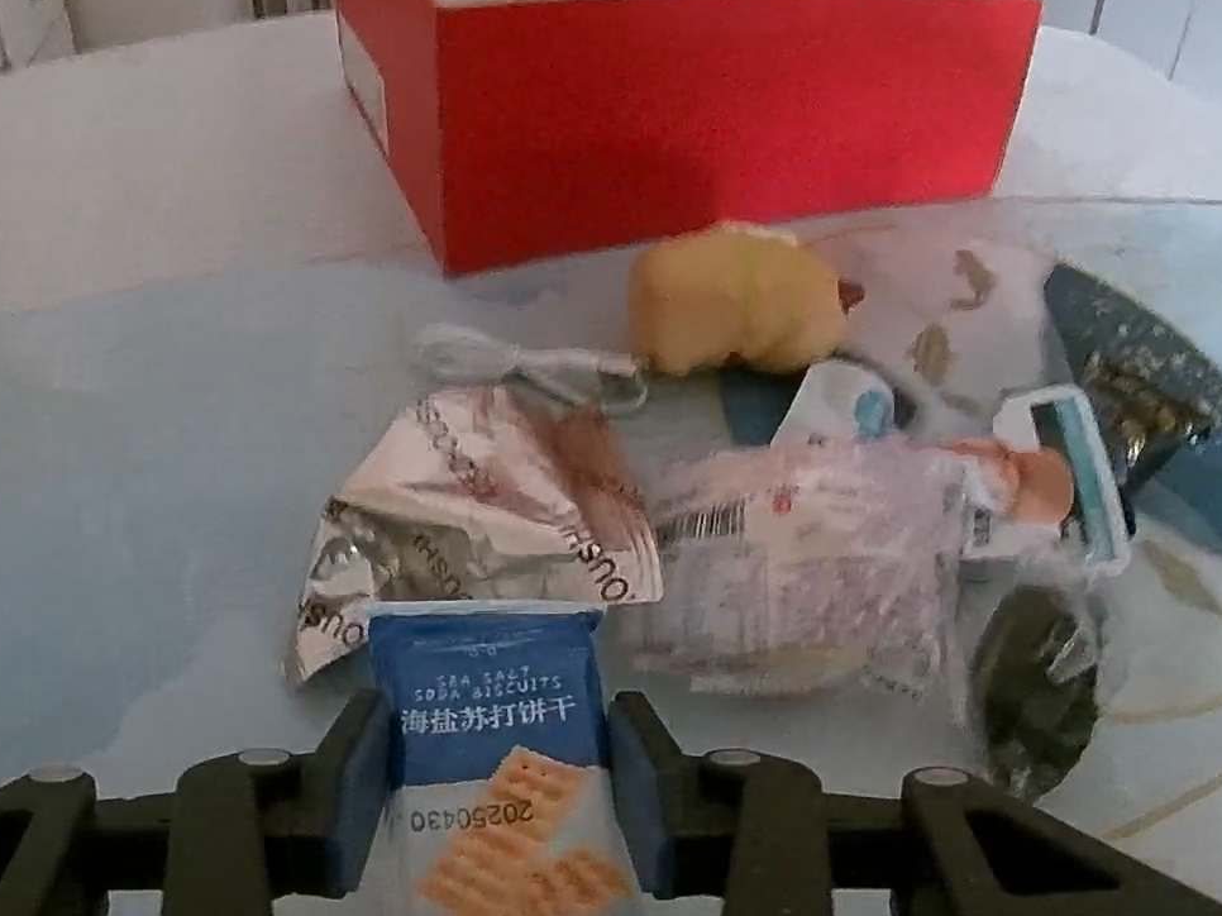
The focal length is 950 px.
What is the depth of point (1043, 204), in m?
0.411
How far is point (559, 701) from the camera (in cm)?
15.5
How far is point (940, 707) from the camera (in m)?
0.225
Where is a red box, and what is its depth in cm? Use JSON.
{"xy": [573, 62], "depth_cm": 30.1}
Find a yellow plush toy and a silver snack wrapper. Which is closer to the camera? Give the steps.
Yellow plush toy: pixel (714, 296), depth ≈ 28.3 cm
Silver snack wrapper: pixel (482, 491), depth ≈ 22.7 cm
Compare the depths: 22.7 < 28.3
Closer to the camera: silver snack wrapper
